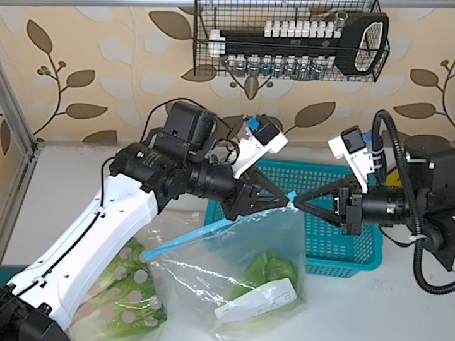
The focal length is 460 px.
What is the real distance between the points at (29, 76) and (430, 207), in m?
0.937
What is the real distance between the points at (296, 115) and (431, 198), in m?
0.632
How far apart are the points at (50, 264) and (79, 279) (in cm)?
3.4
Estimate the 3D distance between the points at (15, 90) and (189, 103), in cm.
73.4
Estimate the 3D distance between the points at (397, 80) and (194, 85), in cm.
47.6
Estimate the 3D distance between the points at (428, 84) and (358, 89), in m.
0.165
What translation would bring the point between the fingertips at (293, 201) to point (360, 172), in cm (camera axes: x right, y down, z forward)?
8.6, -4.3, -5.5
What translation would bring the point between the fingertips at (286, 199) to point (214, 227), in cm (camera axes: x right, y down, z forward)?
-11.1, 4.4, 3.3
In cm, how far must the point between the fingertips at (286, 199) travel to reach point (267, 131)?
13.0
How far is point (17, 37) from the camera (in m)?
1.028
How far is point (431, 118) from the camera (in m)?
1.199
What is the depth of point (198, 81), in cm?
112.2
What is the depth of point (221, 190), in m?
0.657
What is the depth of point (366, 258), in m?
0.941
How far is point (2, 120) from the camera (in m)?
1.167
